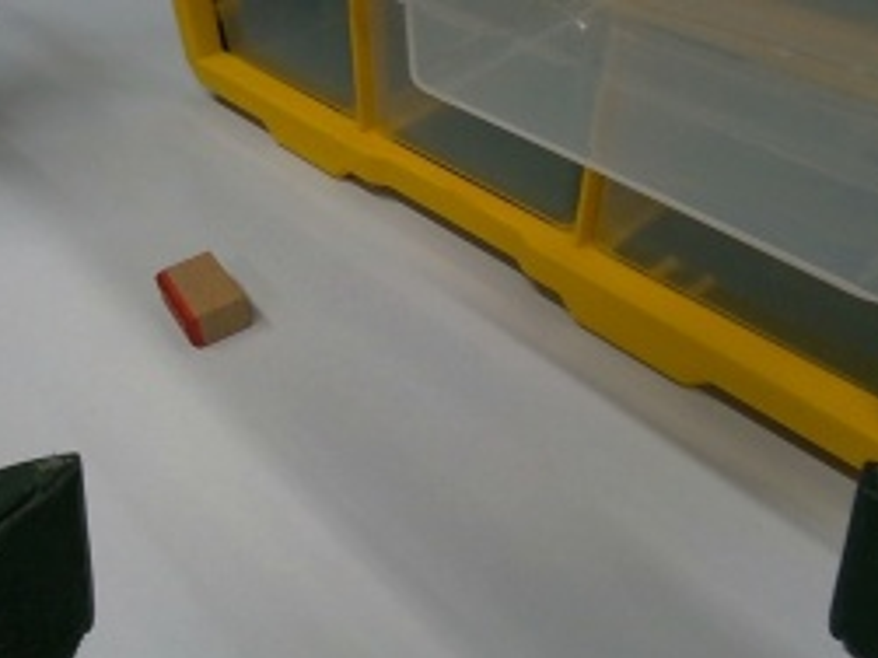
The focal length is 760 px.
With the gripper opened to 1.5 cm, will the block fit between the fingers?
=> No
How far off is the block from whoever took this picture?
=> It's 29.1 cm away.
